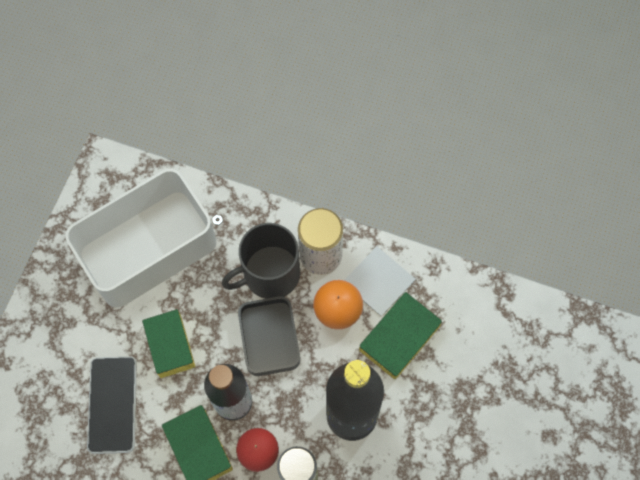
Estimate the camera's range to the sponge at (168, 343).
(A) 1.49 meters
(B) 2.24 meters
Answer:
(A) 1.49 meters
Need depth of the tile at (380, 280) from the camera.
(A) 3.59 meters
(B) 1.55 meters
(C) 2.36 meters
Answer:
(B) 1.55 meters
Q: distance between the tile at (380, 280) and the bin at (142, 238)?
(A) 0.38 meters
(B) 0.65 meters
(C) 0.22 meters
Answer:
(A) 0.38 meters
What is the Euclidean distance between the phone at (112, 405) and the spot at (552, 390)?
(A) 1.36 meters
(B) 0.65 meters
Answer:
(B) 0.65 meters
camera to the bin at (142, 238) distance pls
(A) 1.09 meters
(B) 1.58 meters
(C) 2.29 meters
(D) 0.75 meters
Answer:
(B) 1.58 meters
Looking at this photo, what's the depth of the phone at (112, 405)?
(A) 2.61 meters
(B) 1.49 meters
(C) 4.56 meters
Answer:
(B) 1.49 meters
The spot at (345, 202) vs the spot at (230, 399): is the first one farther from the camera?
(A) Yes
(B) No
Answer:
(A) Yes
